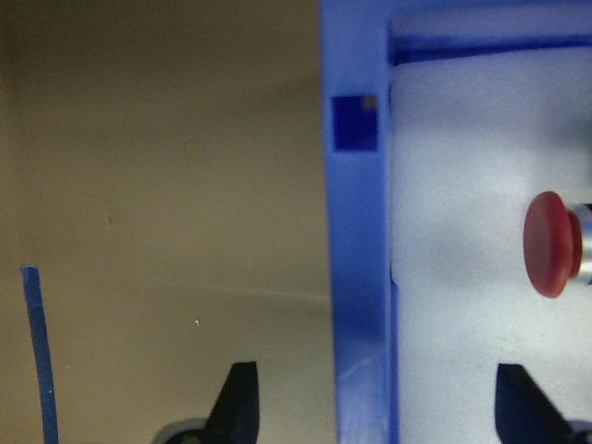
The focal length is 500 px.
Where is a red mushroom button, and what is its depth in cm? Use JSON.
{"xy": [549, 246], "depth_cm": 16.9}
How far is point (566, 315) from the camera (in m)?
0.210
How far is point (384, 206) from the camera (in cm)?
9.3
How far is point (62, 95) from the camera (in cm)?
23.5
